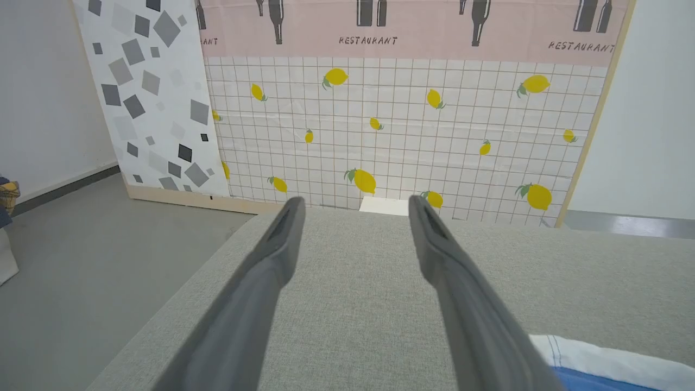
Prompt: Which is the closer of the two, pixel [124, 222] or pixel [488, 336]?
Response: pixel [488, 336]

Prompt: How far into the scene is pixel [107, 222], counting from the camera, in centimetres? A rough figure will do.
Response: 115

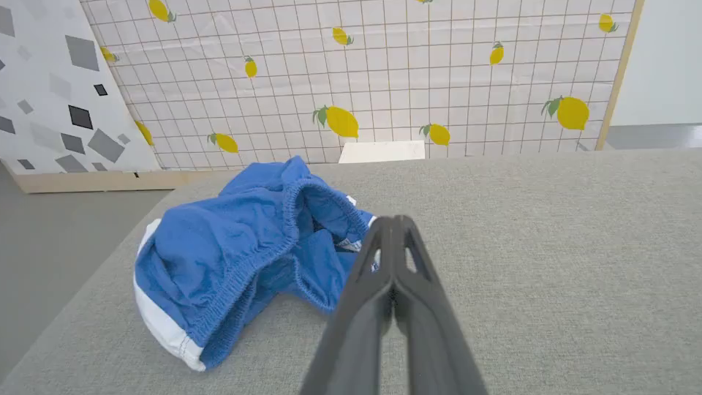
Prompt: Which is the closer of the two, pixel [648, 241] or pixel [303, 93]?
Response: pixel [648, 241]

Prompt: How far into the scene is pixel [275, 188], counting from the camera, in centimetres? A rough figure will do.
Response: 29

